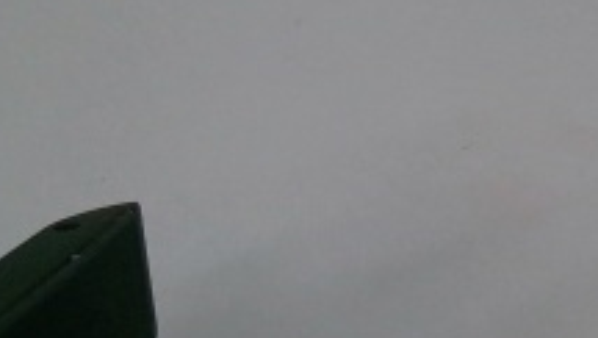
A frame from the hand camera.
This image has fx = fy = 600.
Looking at this photo, what's the depth of point <441, 167>?
179 mm.
Point <128, 120> is how far from the camera?
188 mm.
Which is further into the scene, point <436, 31> or point <502, 181>?
Point <436, 31>.
What's the depth to point <322, 117>?
191 mm.
Point <286, 78> nearer to the lens than point <217, 206>?
No.
